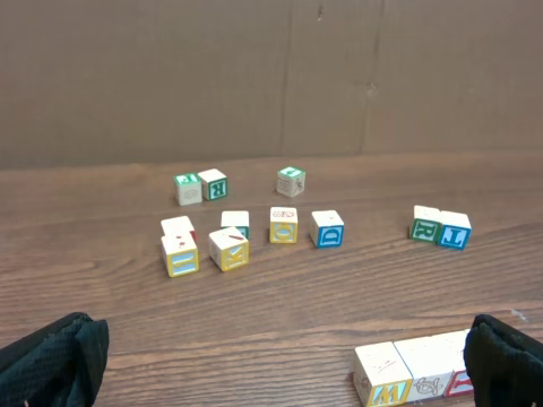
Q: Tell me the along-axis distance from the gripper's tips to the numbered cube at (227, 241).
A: Estimated 0.246 metres.
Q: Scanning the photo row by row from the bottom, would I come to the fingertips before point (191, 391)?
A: No.
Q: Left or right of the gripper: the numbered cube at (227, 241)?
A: Going by the photo, left.
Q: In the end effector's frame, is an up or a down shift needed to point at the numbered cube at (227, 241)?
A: It's down.
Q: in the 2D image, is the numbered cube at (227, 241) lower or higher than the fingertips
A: The numbered cube at (227, 241) is higher in the 2D image.
